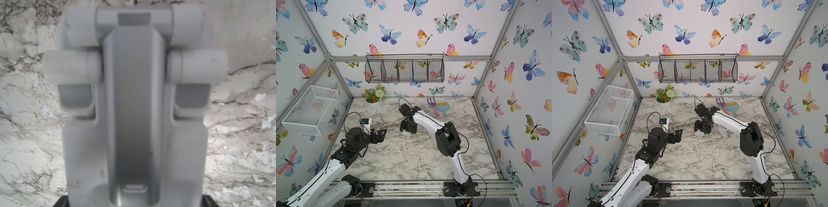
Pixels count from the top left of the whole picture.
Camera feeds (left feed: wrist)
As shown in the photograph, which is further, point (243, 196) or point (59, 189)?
point (59, 189)

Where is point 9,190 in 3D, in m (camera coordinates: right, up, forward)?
(-0.191, -0.120, 0.254)

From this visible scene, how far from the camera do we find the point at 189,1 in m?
0.118

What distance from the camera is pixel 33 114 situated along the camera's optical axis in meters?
0.188

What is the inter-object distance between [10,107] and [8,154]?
0.225ft

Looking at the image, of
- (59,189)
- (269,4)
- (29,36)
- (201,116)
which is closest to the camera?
(201,116)

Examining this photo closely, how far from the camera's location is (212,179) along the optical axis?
162 mm

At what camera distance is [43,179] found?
8.81 inches

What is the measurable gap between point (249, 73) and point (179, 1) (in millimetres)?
65

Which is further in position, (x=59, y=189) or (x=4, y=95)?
(x=59, y=189)

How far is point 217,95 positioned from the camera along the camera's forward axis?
0.135 meters

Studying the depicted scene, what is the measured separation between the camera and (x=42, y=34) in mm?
152

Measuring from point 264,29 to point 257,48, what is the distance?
1.0 cm

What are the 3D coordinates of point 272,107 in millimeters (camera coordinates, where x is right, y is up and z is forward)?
(93, -2, 129)

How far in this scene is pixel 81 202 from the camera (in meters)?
0.077

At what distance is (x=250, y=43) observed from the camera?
0.119m

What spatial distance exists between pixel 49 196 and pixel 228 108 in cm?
23.9
